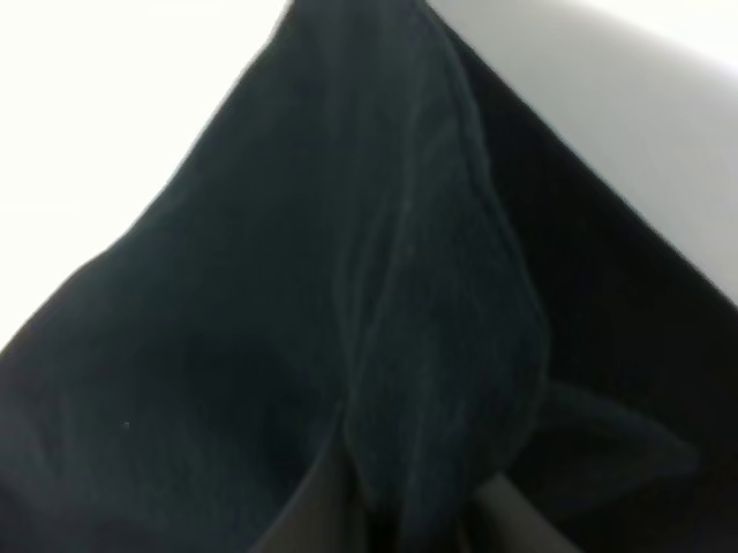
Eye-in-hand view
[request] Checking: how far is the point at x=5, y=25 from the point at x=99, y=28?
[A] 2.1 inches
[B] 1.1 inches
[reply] [A]
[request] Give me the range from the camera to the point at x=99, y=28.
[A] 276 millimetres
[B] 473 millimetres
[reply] [A]
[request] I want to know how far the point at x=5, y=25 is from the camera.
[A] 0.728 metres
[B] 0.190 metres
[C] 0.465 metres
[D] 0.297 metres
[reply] [D]
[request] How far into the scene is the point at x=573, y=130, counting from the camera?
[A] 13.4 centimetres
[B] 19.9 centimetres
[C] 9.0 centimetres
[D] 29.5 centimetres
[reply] [B]
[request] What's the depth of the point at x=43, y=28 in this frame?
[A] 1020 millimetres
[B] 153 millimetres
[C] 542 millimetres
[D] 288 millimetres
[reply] [D]
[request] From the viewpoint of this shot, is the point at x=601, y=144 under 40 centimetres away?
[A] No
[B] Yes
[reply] [B]
